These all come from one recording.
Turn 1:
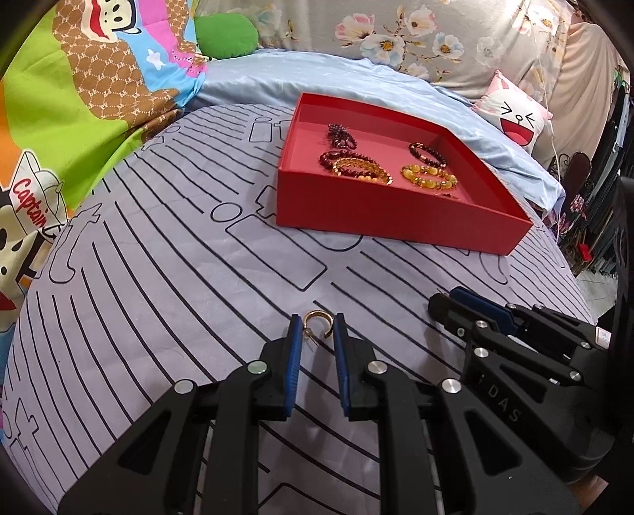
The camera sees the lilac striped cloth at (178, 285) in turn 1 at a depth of 5.4 in.
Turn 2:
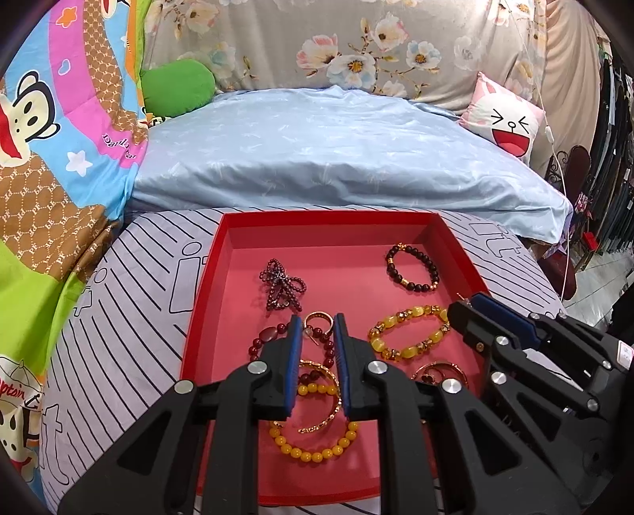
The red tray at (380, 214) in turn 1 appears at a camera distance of 6.6 in.
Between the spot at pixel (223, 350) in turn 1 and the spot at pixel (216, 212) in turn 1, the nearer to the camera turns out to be the spot at pixel (223, 350) in turn 1.
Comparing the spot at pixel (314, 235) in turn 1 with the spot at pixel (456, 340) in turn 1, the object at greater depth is the spot at pixel (314, 235) in turn 1.
